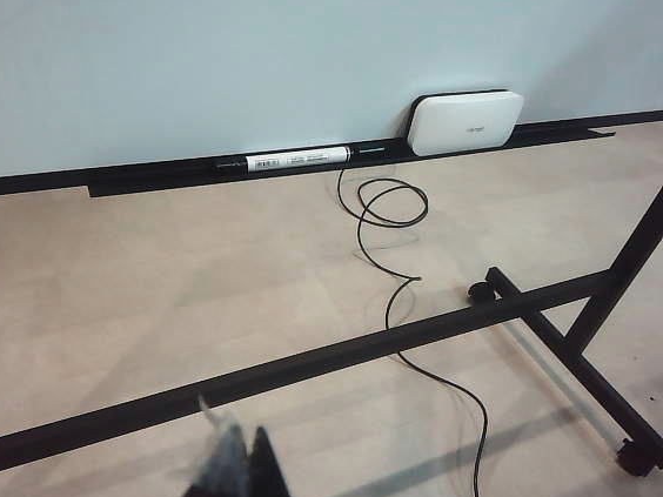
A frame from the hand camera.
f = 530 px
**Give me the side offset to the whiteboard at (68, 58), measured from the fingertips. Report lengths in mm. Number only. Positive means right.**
-162

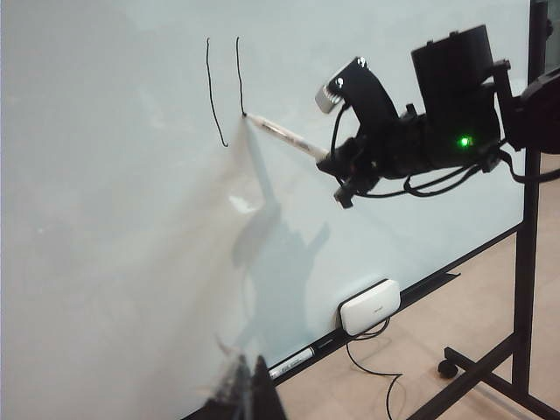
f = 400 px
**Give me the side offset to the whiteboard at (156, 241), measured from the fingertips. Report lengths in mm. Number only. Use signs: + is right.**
-162

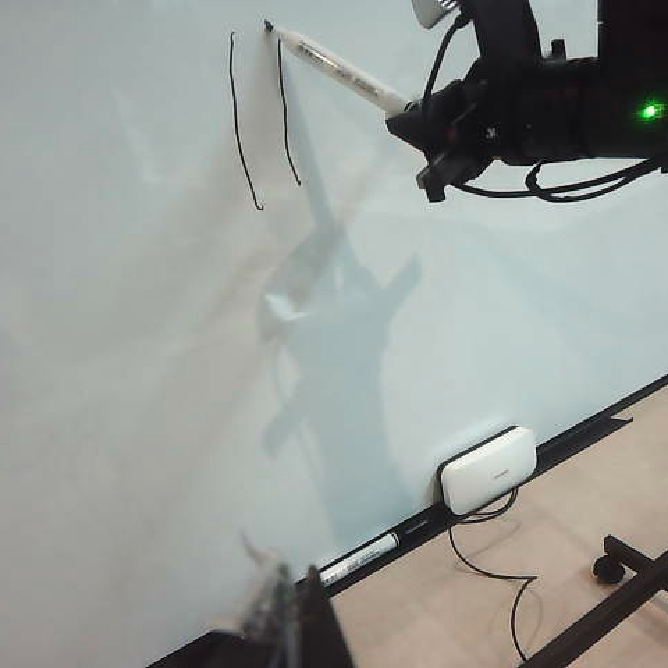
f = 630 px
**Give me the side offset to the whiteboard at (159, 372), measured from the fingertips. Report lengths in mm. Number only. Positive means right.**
-153

